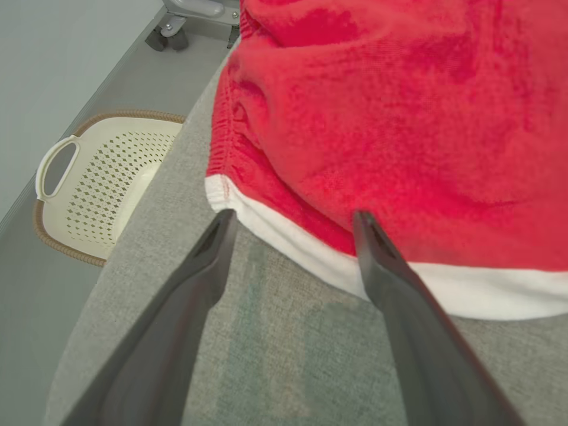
Could you check if the red garment near (440,119) is closer to the camera than 5.8 centimetres? Reply YES or NO. -> NO
Could you figure out which of the spot at (191,183) and the spot at (374,336) is farther away? -> spot at (191,183)
30 centimetres — is the spot at (42,111) closer than that to the camera? Reply YES or NO. -> NO
Estimate the real-world distance between the red garment near (440,119) and the spot at (374,336). I need it in cm. Leave out the unit. -> 8.7
Which is farther from the spot the photo was taken from, the spot at (341,355) or the spot at (161,313)? -> spot at (341,355)
Distance of the spot at (290,32) from the lens in cm? Leave out the unit. -> 12.0
How far apart, point to point, are the spot at (161,313) and the spot at (191,183) in cm? Leave out the unit. -> 11.3
